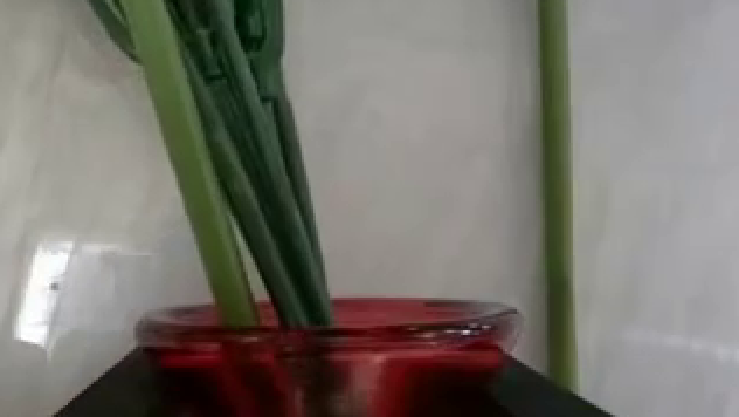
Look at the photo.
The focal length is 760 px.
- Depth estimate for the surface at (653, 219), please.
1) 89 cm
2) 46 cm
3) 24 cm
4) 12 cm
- 4) 12 cm
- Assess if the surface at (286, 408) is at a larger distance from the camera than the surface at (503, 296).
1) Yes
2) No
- 2) No
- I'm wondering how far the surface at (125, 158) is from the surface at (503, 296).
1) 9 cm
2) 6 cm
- 2) 6 cm
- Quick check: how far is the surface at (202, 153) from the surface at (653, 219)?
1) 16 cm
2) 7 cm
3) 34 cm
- 2) 7 cm
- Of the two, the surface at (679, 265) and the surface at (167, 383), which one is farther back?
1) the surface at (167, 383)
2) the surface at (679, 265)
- 2) the surface at (679, 265)
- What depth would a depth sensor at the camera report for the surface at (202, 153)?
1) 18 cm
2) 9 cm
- 2) 9 cm
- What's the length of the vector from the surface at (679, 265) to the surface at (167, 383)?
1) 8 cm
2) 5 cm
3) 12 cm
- 1) 8 cm
